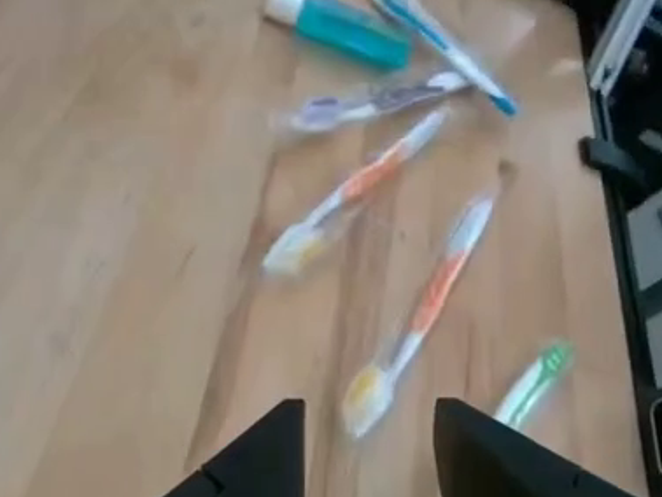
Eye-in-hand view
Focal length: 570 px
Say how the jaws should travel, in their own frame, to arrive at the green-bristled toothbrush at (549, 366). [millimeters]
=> 108 mm to the right; 66 mm down; 166 mm forward
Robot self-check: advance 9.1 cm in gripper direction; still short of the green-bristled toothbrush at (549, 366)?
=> yep
